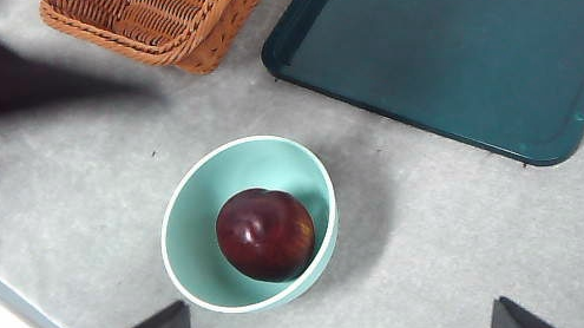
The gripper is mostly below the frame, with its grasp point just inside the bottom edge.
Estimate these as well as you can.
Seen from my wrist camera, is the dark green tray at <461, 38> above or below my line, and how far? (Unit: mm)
up: 31 millimetres
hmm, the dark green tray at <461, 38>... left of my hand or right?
right
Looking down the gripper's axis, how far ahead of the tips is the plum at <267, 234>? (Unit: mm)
190 millimetres
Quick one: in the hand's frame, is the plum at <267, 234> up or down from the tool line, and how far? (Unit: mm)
down: 72 millimetres
